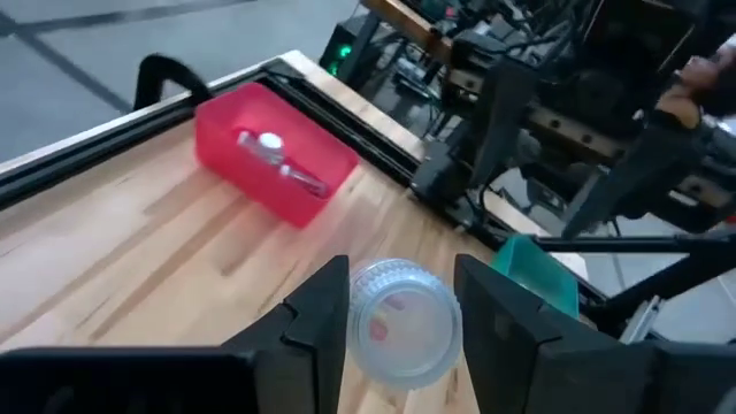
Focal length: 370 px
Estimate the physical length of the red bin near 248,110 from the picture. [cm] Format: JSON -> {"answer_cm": 20.2}
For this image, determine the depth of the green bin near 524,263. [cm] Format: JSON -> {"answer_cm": 61.7}
